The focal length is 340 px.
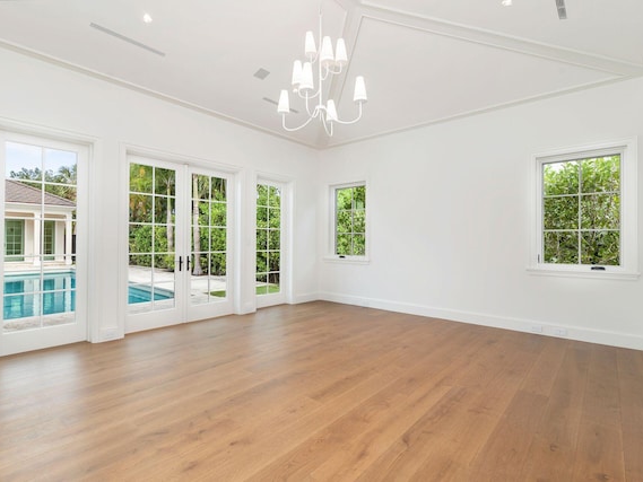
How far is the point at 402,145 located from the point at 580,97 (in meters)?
2.33

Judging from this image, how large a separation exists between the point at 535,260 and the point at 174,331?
15.8 feet

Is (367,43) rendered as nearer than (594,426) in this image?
No

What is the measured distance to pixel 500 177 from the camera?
16.0 feet

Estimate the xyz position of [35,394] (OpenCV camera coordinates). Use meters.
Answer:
(-2.20, 1.18, 2.54)

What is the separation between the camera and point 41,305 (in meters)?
3.61

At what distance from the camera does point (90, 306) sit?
3.88 meters

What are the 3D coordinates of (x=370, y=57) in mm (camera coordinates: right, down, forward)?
(612, -2358, 4440)

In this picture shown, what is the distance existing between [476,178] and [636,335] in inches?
101

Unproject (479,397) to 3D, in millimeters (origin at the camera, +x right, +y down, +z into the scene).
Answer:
(1216, 1215, 2719)

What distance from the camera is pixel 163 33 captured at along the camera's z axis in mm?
3592

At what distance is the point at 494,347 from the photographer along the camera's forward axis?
158 inches

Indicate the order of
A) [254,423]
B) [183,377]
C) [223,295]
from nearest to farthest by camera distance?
[254,423] < [183,377] < [223,295]

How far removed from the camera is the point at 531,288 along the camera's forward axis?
462 centimetres

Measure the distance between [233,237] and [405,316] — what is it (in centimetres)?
301

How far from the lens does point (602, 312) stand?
164 inches

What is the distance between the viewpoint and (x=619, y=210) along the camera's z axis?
13.7 feet

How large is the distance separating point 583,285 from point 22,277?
638 cm

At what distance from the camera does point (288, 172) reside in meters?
6.31

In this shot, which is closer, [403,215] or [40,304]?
[40,304]

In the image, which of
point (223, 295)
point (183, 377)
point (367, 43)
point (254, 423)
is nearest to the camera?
point (254, 423)

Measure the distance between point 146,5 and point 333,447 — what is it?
13.4 feet

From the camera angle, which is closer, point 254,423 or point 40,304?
point 254,423
